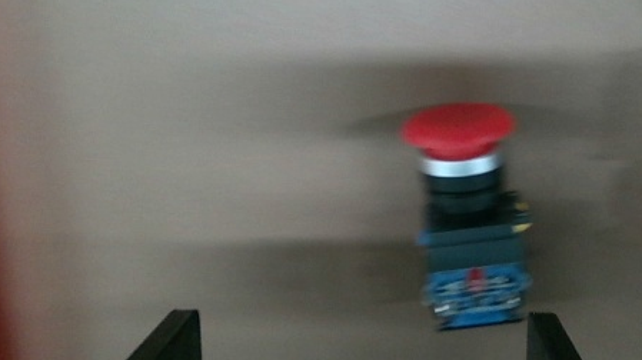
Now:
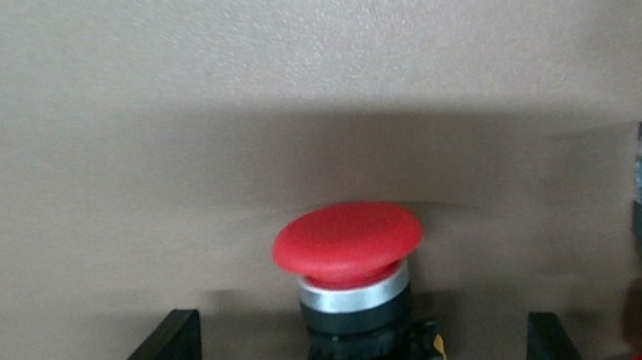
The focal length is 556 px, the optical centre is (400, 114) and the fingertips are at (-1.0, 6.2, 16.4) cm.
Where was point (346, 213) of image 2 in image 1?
[456, 108]
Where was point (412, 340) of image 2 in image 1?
[502, 203]
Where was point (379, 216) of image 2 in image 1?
[482, 109]
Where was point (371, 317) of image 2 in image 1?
[477, 180]
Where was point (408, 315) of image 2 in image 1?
[499, 185]
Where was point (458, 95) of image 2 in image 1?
[537, 21]
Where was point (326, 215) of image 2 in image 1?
[436, 110]
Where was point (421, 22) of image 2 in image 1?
out of view
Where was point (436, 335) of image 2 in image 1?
[519, 201]
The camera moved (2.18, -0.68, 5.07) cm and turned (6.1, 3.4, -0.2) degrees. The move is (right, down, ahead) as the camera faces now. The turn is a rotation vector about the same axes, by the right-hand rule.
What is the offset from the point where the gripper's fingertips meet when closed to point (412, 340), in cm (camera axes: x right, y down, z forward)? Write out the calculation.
Same point in image 1: (502, 203)
Lens distortion: small
Corrected for the turn = (502, 203) rotated by (-6.1, -3.4, 0.2) degrees = (470, 264)
Parallax in y = 264 - 340 = -76 px
Pixels from centre = 264 - 114 = 150 px
Depth = (focal length * move down - pixels from centre * move ahead) / parallax = (556 * (-0.68) - 150 * 5.07) / (-76) = (-378.08 - 760.5) / (-76) = -1138.58 / (-76) = 15.0 cm
Right of the camera = (x - centre x) * depth / focal length = (412 - 400) * 15.0 / 556 = 0.3 cm
Down from the camera = (y - centre y) * depth / focal length = (340 - 114) * 15.0 / 556 = 6.1 cm
From the fingertips = (right, down, depth) - fingertips = (0.3, 6.1, 15.0) - (-1.0, 6.2, 16.4) = (1.3, -0.1, -1.4) cm
Would the fingertips close on that exact spot? yes
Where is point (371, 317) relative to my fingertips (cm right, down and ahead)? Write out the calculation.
Same point in image 1: (477, 180)
Lens distortion: small
Corrected for the turn = (477, 180) rotated by (-6.1, -3.4, 0.2) degrees = (444, 241)
Parallax in y = 241 - 317 = -76 px
Pixels from centre = 241 - 114 = 127 px
Depth = (focal length * move down - pixels from centre * move ahead) / parallax = (556 * (-0.68) - 127 * 5.07) / (-76) = (-378.08 - 643.89) / (-76) = -1021.97 / (-76) = 13.4 cm
Right of the camera = (x - centre x) * depth / focal length = (371 - 400) * 13.4 / 556 = -0.7 cm
Down from the camera = (y - centre y) * depth / focal length = (317 - 114) * 13.4 / 556 = 4.9 cm
From the fingertips = (right, down, depth) - fingertips = (-0.7, 4.9, 13.4) - (-1.0, 6.2, 16.4) = (0.3, -1.3, -3.0) cm
Would the fingertips close on that exact spot? maybe
